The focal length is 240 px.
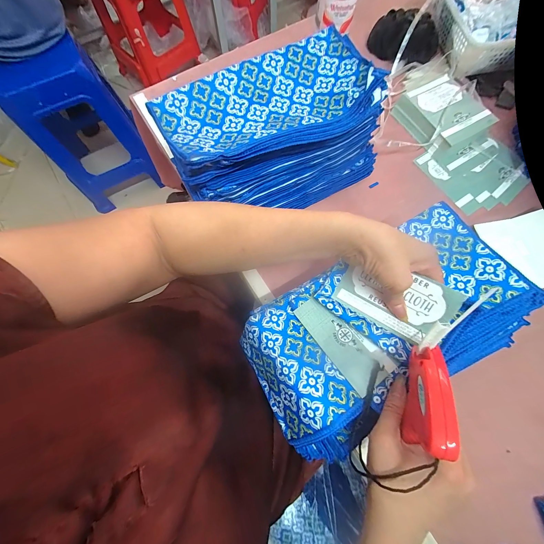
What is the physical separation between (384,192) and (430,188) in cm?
9.7

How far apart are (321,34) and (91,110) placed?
1.350 meters

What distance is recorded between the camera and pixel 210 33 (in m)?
1.508

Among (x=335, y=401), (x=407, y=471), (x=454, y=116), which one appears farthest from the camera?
(x=454, y=116)

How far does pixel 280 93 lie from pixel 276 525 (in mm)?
947

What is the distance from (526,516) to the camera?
32.2 cm

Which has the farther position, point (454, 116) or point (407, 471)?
point (454, 116)

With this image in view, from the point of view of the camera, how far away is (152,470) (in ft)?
0.602

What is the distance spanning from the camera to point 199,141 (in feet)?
1.056

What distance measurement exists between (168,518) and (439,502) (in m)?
0.205

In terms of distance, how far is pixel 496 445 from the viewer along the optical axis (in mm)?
354

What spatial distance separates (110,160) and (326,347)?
1.633m

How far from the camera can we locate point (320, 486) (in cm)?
67.1

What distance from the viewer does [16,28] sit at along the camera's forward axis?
70.1 centimetres

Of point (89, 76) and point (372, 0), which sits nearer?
point (372, 0)

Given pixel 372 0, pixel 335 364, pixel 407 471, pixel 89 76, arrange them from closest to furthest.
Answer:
1. pixel 407 471
2. pixel 335 364
3. pixel 372 0
4. pixel 89 76

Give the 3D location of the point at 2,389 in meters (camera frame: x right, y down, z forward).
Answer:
(-0.145, 0.063, 0.131)

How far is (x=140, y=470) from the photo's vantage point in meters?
0.179

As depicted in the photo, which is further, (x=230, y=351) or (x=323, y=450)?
(x=230, y=351)

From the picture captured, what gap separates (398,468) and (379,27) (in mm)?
832

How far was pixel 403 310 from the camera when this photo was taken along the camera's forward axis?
0.274 m

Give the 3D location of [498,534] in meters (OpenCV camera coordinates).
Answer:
(0.300, 0.348, 0.324)

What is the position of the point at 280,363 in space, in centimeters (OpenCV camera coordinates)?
(1.0, 10.4, 27.7)
